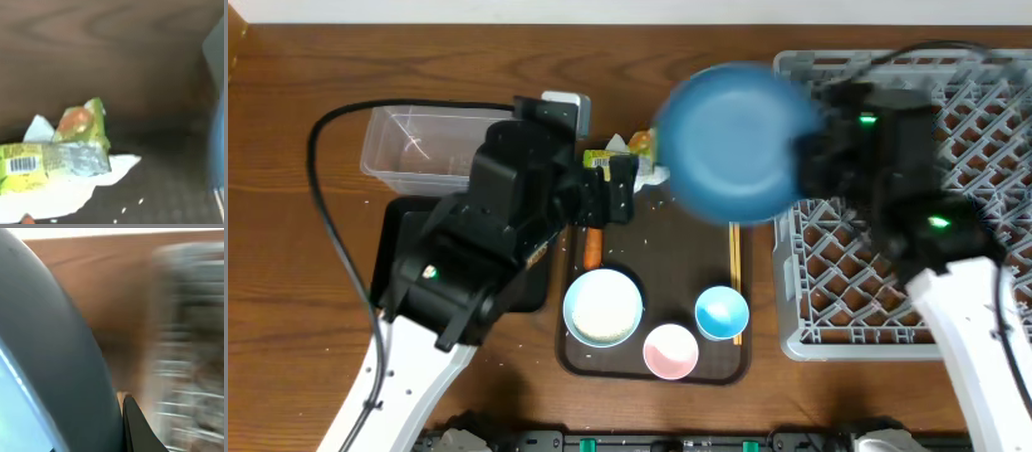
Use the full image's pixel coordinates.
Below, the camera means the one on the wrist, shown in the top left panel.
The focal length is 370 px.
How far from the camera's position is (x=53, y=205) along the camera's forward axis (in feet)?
1.29

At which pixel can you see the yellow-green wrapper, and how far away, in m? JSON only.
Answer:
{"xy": [49, 164], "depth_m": 0.396}

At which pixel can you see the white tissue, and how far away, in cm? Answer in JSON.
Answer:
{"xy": [66, 200], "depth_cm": 39.5}

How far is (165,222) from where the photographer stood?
16.35 inches

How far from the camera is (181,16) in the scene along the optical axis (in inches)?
22.96

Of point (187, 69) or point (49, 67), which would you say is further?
point (187, 69)

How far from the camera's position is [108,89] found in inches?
19.32

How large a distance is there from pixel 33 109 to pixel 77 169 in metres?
0.10

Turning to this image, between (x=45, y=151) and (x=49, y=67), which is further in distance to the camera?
(x=49, y=67)

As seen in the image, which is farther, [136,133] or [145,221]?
[136,133]

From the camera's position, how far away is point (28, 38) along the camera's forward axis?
50.7 cm

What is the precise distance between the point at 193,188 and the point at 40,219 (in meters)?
0.18

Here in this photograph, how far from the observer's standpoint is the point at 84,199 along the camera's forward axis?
40.3 cm

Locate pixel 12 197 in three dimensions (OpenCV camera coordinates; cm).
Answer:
(-9.9, 8.6, 38.1)

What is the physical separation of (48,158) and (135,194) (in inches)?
4.22

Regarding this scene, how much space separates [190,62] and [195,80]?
0.03 metres

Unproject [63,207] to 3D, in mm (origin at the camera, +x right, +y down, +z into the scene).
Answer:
(-50, 101, 396)

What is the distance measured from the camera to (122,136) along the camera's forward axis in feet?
1.50

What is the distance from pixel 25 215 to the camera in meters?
0.39
